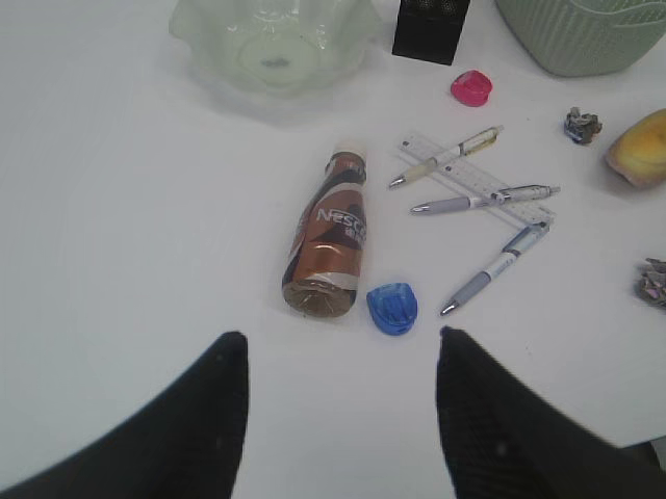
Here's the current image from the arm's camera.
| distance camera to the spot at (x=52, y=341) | 39 cm |
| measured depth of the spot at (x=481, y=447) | 9 cm |
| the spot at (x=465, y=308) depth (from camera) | 43 cm |
